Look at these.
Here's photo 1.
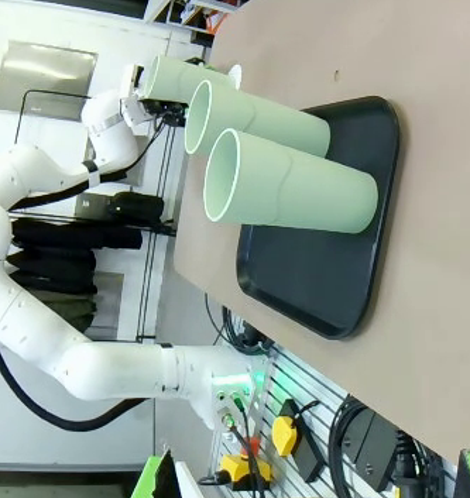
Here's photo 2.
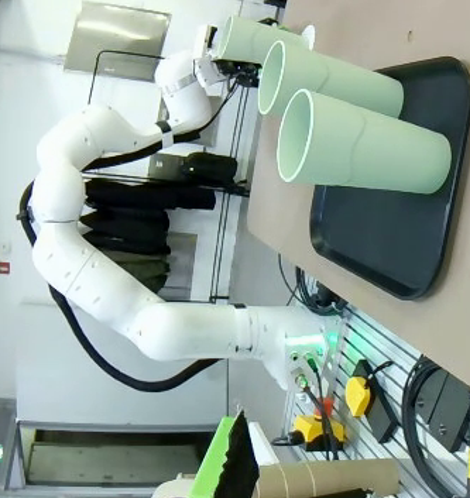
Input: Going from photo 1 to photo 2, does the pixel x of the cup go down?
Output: no
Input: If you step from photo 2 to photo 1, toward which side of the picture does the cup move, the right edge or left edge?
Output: left edge
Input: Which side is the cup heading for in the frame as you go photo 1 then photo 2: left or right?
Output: right
